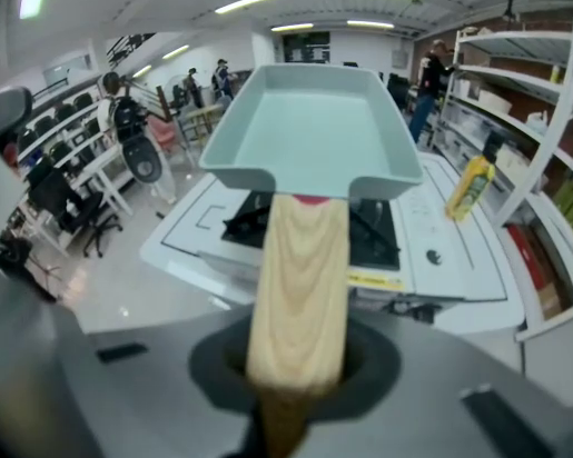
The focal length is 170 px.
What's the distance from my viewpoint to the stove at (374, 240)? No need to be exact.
approximately 7 in
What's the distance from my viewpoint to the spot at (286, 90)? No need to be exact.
approximately 6 in
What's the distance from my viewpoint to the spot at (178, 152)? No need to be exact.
approximately 115 in
